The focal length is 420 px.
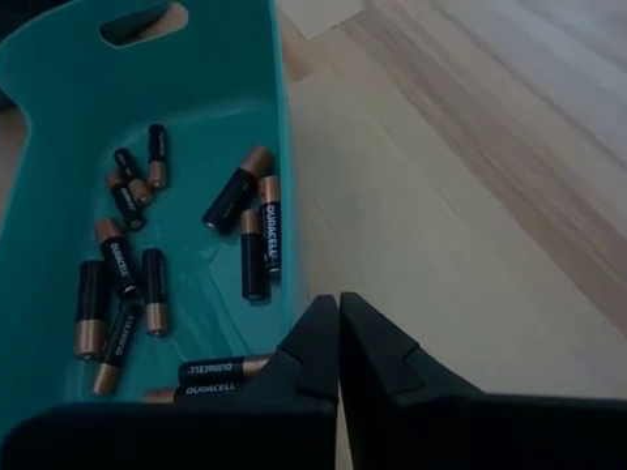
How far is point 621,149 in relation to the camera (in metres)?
0.191

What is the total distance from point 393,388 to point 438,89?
0.199 metres

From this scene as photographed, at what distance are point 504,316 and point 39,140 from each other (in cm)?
22.5

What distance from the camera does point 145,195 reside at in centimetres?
22.3

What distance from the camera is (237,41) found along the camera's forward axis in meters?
0.210

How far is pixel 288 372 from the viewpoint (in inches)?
2.58

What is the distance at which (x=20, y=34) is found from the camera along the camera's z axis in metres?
0.185

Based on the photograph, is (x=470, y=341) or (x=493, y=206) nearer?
(x=470, y=341)

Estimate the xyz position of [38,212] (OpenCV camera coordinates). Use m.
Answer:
(-0.130, -0.011, 0.193)

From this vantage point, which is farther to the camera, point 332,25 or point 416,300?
point 332,25

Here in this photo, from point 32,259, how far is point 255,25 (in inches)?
5.95

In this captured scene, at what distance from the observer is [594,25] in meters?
0.223

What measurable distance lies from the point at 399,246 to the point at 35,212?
0.556ft

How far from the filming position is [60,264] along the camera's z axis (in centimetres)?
20.0

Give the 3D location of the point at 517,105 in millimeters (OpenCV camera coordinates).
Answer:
(98, -63, 212)

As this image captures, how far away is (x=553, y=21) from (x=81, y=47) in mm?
242

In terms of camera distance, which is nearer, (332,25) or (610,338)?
(610,338)

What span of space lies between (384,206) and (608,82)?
11.9cm

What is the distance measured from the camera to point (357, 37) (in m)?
0.257

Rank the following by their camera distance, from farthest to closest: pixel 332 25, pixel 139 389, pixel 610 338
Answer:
pixel 332 25, pixel 139 389, pixel 610 338

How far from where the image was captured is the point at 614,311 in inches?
6.46

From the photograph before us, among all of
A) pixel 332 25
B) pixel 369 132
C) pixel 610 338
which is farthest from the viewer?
pixel 332 25

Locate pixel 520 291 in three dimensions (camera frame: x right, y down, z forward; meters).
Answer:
(0.082, 0.023, 0.174)
